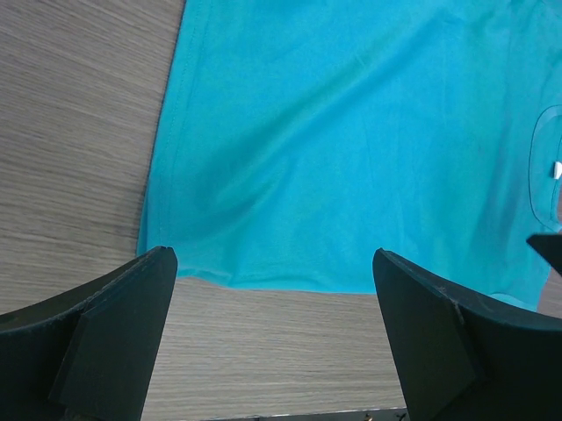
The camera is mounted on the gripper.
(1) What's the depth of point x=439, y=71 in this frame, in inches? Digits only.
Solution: 14.4
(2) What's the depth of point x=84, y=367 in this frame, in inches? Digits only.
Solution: 3.1
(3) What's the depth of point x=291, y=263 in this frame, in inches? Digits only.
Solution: 11.5
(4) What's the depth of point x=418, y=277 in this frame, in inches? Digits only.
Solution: 4.1
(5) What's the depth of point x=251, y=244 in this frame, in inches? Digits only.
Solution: 10.8
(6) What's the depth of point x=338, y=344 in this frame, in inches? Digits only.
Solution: 12.9
